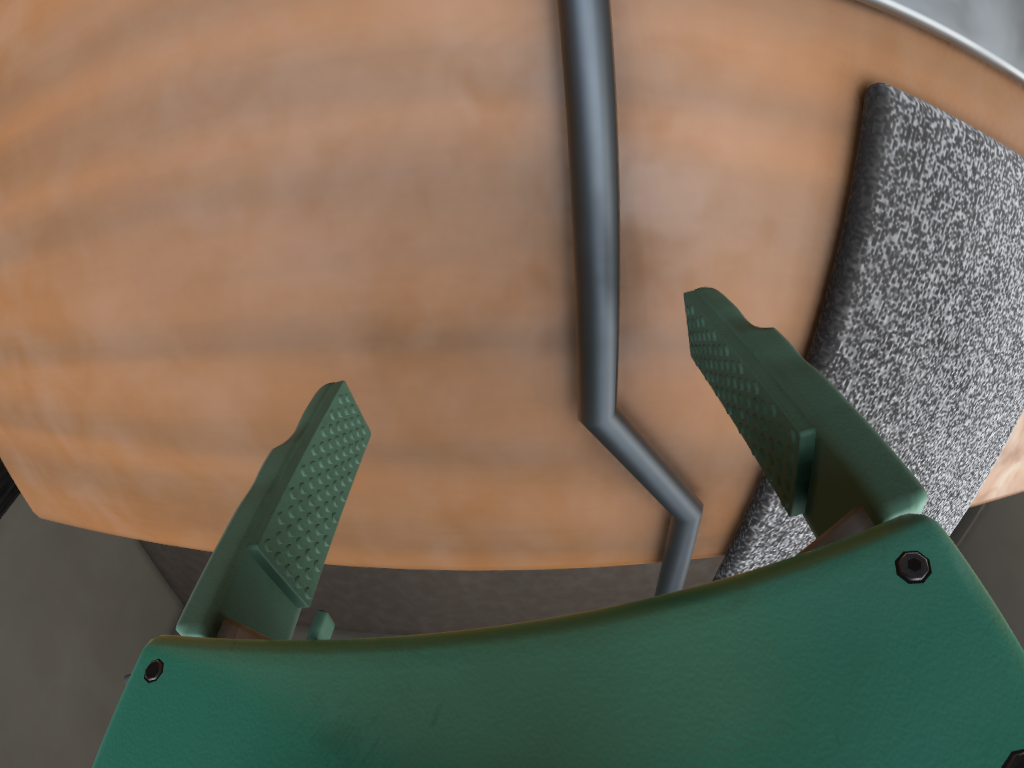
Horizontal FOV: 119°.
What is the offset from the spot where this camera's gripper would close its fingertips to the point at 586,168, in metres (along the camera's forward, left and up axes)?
(-0.012, -0.021, 0.059)

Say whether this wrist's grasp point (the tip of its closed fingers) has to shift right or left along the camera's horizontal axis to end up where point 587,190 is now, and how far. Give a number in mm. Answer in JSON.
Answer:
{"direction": "right", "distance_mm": 21}

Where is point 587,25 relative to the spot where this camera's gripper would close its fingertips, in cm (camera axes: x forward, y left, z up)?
(-3.5, -2.0, 9.5)

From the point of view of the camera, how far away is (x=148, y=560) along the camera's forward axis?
1423 mm

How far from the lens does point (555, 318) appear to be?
0.175 meters

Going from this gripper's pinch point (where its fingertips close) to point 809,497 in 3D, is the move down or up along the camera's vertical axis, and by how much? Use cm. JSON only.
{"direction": "down", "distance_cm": 2.6}

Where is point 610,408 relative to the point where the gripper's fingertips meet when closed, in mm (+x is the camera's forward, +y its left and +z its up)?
(32, -35, -14)

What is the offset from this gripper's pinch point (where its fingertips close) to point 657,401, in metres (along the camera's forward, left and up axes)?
(0.048, -0.058, -0.012)

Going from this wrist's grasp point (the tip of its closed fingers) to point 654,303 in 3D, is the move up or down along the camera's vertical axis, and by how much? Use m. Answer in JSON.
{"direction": "up", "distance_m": 0.024}

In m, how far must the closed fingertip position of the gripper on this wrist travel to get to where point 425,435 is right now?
0.071

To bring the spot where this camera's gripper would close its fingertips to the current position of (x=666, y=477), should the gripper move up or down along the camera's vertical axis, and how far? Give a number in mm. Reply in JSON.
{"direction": "down", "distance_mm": 44}

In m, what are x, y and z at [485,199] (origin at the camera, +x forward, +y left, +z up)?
(0.153, 0.009, 0.060)

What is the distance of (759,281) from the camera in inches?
6.56

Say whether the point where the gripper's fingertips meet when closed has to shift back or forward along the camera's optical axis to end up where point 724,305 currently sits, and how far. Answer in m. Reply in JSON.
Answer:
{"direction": "back", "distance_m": 0.027}

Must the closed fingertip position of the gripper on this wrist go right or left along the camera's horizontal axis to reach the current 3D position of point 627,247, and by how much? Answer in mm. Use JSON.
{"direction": "right", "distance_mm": 38}

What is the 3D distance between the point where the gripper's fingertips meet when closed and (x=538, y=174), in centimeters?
6.3

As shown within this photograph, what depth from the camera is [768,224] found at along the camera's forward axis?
155 millimetres

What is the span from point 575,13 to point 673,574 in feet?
0.801
